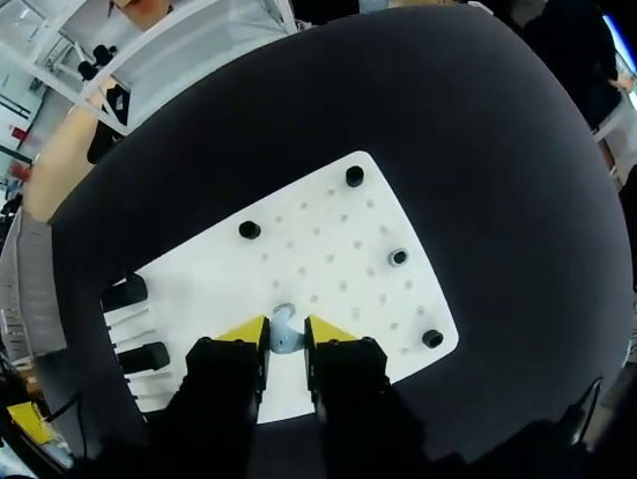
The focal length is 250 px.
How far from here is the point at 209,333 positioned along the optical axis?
0.531 feet

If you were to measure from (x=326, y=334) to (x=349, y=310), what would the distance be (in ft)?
0.194

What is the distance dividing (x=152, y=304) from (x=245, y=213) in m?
0.118

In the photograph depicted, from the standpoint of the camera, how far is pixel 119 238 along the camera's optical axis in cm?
19.2

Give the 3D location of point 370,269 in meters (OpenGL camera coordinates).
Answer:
(0.034, -0.019, -0.158)

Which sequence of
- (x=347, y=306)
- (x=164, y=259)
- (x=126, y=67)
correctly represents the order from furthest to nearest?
(x=126, y=67), (x=164, y=259), (x=347, y=306)

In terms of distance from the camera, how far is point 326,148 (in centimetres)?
17.9

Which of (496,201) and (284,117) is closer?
(496,201)

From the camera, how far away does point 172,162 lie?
0.645ft

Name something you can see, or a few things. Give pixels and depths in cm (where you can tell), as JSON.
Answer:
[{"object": "pale grey-blue earbud", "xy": [282, 323]}, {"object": "pegs", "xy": [354, 176], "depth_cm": 15.8}]

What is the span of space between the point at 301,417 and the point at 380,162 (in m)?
0.200

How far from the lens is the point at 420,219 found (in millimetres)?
163

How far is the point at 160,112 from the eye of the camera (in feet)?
0.703

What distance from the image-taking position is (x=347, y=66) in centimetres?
19.1

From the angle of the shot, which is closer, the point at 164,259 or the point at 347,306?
the point at 347,306

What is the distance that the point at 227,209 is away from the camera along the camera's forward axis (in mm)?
181

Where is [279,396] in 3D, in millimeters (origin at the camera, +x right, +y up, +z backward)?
(-26, -114, -150)

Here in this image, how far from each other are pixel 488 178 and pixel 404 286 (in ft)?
0.377
